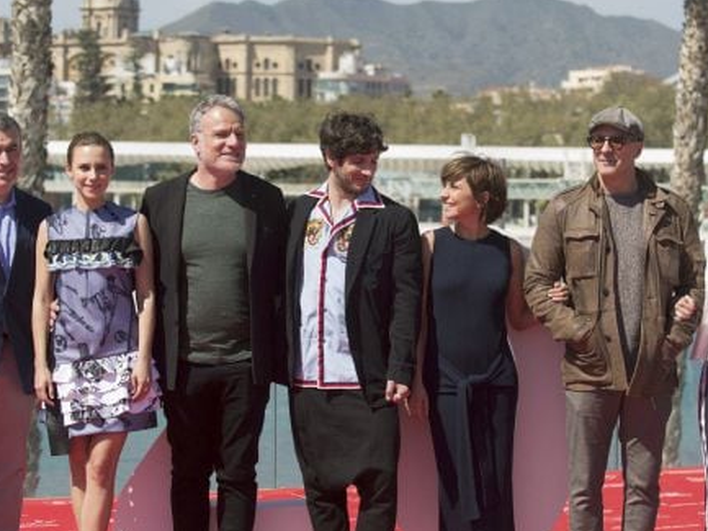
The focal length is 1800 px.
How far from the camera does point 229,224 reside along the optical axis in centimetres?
539

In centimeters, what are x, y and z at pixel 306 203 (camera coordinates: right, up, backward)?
(-14, 19, -540)

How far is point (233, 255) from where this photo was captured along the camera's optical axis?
17.6 ft

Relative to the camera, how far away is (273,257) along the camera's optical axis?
213 inches

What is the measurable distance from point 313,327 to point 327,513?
570mm

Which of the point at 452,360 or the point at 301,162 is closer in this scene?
the point at 452,360

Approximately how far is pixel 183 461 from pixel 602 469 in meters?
1.29

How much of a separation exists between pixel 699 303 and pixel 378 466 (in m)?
1.09

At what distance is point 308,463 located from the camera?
5465 mm

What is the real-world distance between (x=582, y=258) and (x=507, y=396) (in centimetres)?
48

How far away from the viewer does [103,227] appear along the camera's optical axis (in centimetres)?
536

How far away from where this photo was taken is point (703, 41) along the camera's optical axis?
1419cm

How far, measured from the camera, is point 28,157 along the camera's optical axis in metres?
13.1

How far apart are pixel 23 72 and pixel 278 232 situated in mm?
8210

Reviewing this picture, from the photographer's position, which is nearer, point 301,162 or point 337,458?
point 337,458

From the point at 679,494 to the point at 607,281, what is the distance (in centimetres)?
284

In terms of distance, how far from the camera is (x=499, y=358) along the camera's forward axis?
545cm

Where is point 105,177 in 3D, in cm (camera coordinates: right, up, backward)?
(-74, 26, -536)

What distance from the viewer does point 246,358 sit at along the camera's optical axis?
5.40m

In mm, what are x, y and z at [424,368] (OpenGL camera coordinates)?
(214, -314, -5478)
